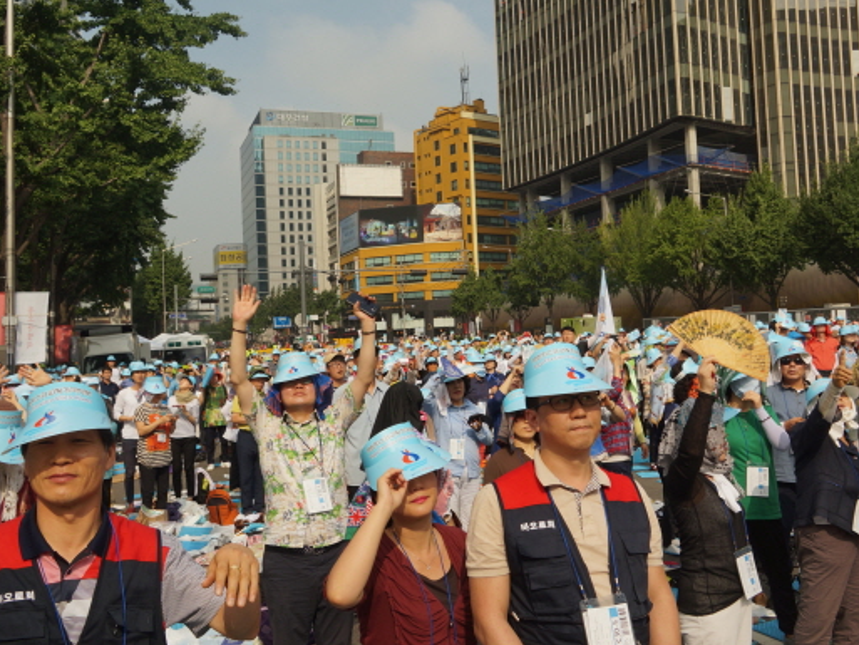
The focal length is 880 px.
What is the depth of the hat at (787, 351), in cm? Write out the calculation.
Endpoints: (772, 357), (809, 355)
Physical size ≈ 21.9 cm
Apparent size = √((809 − 772)² + (357 − 355)²) = 37 px
Depth = focal length × physical size / apparent size = 880 × 21.9 / 37 = 520.9 cm
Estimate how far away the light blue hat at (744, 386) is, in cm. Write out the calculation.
Endpoints: (725, 385), (761, 385)
Physical size ≈ 19.5 cm
Apparent size = 761 − 725 = 36 px
Depth = focal length × physical size / apparent size = 880 × 19.5 / 36 = 476.7 cm
